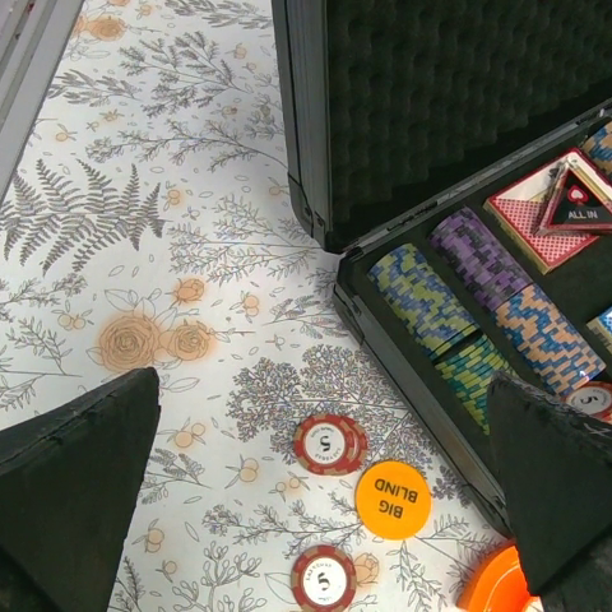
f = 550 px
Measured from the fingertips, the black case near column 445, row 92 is 258 millimetres away.
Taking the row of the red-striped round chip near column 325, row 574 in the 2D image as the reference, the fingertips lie above it.
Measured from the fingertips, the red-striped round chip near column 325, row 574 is 231 millimetres away.
